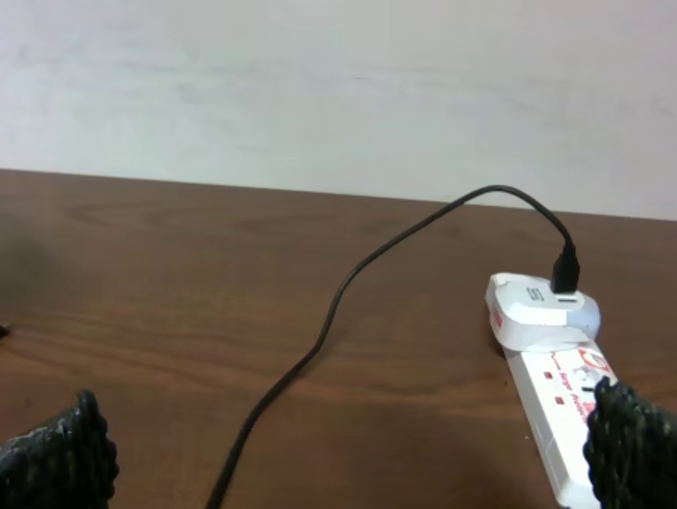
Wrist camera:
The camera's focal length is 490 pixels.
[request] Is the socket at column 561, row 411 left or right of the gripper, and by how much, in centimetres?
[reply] 13.2 centimetres right
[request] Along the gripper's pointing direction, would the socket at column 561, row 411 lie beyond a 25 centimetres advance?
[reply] No
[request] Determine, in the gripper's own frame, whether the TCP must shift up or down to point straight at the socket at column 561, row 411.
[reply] Down
